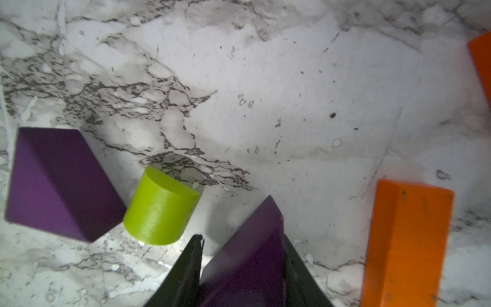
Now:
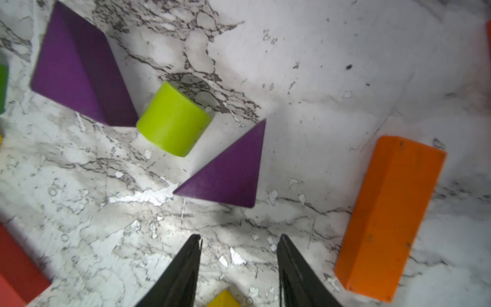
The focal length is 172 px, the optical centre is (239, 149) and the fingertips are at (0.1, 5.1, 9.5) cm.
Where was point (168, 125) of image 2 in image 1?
[155, 219]
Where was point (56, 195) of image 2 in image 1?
[54, 299]
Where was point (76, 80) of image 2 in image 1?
[50, 204]
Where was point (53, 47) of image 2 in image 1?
[22, 176]
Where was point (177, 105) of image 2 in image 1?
[160, 198]
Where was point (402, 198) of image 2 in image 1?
[417, 249]
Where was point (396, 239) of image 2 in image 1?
[418, 293]
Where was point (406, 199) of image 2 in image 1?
[421, 249]
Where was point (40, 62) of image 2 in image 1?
[12, 194]
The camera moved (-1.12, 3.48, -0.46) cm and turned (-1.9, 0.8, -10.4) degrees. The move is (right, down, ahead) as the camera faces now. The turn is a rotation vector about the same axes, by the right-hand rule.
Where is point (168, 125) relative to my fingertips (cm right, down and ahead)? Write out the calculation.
Match in image 1: (155, 219)
Lens distortion: small, but non-square pixels can throw off triangulation
Estimated depth ≈ 9.4 cm
Right of the camera = (x − centre x) × depth ÷ focal length = (168 − 239) × 9.4 ÷ 172 = -3.9 cm
Down from the camera = (y − centre y) × depth ÷ focal length = (125 − 149) × 9.4 ÷ 172 = -1.3 cm
From the fingertips = (right, down, depth) − fingertips = (-3.9, -1.3, 9.4) − (0.1, 5.1, 9.5) = (-4.0, -6.4, -0.1) cm
Would closing now pinch that exact spot? no
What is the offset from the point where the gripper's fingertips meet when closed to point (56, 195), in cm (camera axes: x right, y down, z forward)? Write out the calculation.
Match in image 1: (54, 299)
Lens distortion: small, but non-square pixels can throw off triangulation
Estimated depth ≈ 11.6 cm
Right of the camera ≈ -12.4 cm
Down from the camera ≈ 2.9 cm
From the fingertips = (right, down, depth) − fingertips = (-12.4, 2.9, 11.6) − (0.1, 5.1, 9.5) = (-12.5, -2.2, 2.1) cm
Would closing now pinch that exact spot? no
